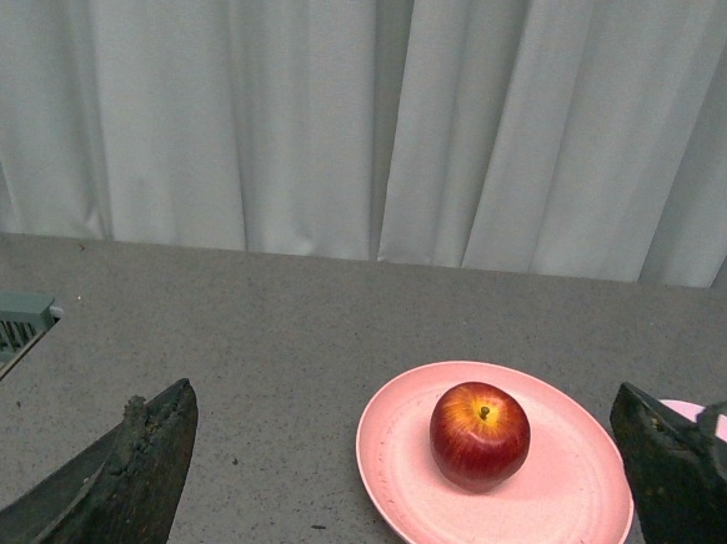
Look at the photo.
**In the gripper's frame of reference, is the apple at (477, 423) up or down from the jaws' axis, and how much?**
Move 20.5cm down.

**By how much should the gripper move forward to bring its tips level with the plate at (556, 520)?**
I'd say 17.5cm.

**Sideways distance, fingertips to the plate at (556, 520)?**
Approximately 15.0cm right.

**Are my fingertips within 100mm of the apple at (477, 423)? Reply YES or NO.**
NO

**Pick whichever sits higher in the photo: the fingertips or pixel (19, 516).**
In the photo, the fingertips appear higher than pixel (19, 516).

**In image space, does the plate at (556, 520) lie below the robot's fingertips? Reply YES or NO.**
YES.

